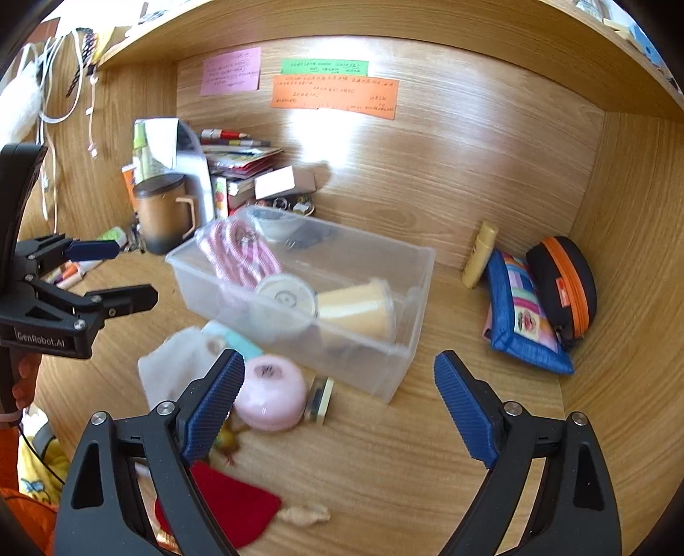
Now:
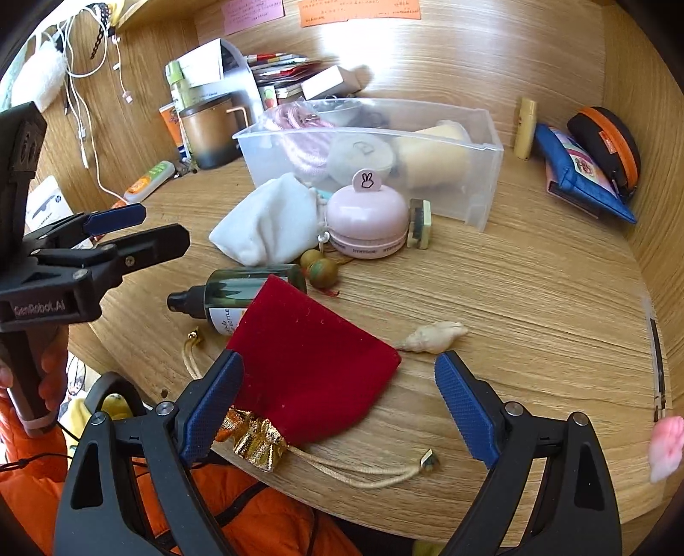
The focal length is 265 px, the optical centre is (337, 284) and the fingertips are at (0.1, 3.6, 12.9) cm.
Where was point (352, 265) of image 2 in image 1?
[252, 433]
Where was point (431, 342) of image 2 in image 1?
[296, 521]
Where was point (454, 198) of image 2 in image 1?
[364, 370]
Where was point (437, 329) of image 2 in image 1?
[305, 512]
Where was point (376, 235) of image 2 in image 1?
[272, 419]
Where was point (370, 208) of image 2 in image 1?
[268, 396]
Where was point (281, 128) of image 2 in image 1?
[213, 253]
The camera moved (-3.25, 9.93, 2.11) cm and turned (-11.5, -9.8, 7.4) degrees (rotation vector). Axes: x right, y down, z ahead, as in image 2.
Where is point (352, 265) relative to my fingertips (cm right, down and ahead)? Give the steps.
In image 1: (252, 433)
Lens distortion: too large to triangulate
Depth by eye: about 19.0 cm
Right of the camera = (x - centre x) * depth / focal length = (352 - 337) * 19.0 / 265 = 1.1 cm
Down from the camera = (y - centre y) * depth / focal length = (265 - 284) * 19.0 / 265 = -1.4 cm
From the fingertips = (right, down, depth) - fingertips = (1.1, -1.4, 19.0) - (0.1, 3.6, 12.9) = (1.0, -5.0, 6.1) cm
Is that point where the fingertips would close? no
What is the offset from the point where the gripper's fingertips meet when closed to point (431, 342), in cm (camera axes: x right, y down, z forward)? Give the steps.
In image 1: (296, 521)
Lens distortion: too large to triangulate
Depth by eye: about 13.0 cm
Right of the camera: about 4.9 cm
Down from the camera: about 3.0 cm
From the fingertips = (right, down, depth) - fingertips = (4.9, 3.0, 13.0) - (0.1, 3.6, 12.9) = (4.8, -0.6, 0.1) cm
Is that point where the fingertips would close? maybe
